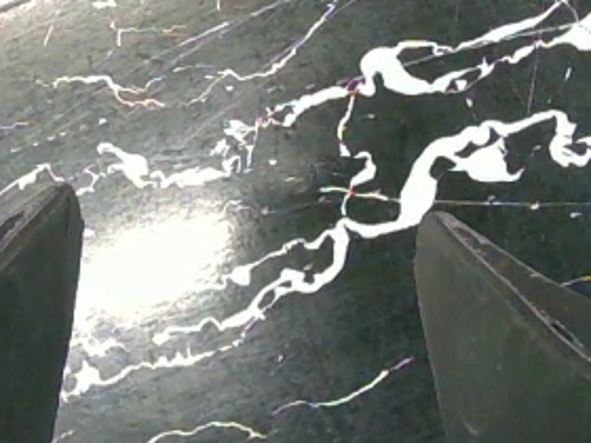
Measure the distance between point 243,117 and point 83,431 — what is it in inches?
5.16

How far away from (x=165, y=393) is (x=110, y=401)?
0.021 metres

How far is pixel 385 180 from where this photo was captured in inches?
11.93

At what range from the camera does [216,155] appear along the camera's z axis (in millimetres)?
305

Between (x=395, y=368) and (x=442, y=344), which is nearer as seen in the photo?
(x=442, y=344)

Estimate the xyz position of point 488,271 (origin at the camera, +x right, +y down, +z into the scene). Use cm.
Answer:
(2.5, 0.6, 11.0)

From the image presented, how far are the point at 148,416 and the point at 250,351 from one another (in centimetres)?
4.5

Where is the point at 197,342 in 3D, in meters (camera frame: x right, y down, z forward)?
(-0.036, 0.044, 0.309)

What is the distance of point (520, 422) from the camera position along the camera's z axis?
0.302 feet

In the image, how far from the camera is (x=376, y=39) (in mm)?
300

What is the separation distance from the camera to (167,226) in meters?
0.307

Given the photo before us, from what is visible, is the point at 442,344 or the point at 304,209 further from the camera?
the point at 304,209

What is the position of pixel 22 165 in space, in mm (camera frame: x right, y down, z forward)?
(-103, -21, 308)

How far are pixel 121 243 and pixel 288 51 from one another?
9.4cm

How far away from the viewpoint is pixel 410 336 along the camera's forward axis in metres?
0.306

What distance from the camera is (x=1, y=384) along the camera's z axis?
108 millimetres

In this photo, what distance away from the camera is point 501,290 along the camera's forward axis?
104mm

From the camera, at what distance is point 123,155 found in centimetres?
30.6

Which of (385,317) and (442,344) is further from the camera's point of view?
(385,317)

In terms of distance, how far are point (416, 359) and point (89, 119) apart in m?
0.149

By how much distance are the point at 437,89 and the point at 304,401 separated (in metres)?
0.123
